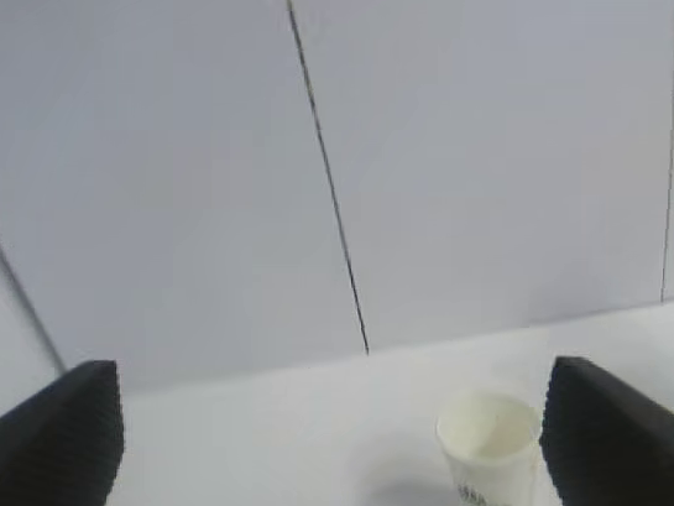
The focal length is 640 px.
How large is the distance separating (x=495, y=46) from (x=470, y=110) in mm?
66

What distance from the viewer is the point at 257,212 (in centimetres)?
71.5

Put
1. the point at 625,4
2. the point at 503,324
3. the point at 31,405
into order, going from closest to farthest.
the point at 31,405 < the point at 625,4 < the point at 503,324

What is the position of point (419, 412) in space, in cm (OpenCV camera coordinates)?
(9.1, 17.5, 70.3)

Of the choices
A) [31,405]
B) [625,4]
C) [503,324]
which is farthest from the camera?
[503,324]

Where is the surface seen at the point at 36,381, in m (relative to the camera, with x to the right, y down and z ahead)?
(-0.378, 0.162, 0.810)

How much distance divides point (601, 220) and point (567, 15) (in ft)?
0.754

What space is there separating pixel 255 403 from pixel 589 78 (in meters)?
0.519

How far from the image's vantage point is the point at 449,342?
2.652ft

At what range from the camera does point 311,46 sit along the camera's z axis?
0.627 meters

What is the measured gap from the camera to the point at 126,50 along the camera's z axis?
0.631 metres

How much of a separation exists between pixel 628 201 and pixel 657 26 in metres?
0.183

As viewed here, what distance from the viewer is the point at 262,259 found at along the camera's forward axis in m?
0.744

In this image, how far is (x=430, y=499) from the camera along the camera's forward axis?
0.591 metres

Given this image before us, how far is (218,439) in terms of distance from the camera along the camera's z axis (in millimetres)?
730

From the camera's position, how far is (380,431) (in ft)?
2.259

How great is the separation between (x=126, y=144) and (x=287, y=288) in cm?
24.3

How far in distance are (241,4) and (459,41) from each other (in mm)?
212

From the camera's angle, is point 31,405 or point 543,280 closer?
point 31,405

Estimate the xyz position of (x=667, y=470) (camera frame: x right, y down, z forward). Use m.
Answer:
(0.043, 0.028, 0.083)

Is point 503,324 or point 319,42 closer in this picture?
point 319,42

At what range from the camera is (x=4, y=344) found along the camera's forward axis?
758 mm
